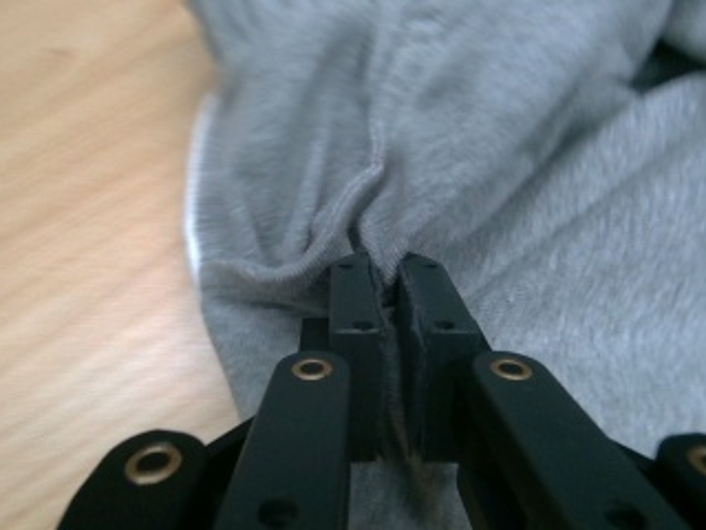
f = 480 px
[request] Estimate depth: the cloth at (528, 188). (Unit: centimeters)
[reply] 13.2 centimeters
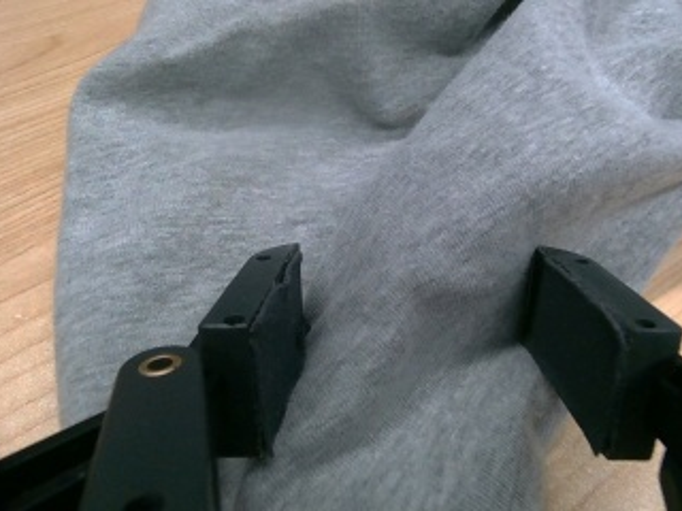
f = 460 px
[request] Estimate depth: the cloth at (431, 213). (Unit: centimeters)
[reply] 8.8 centimeters
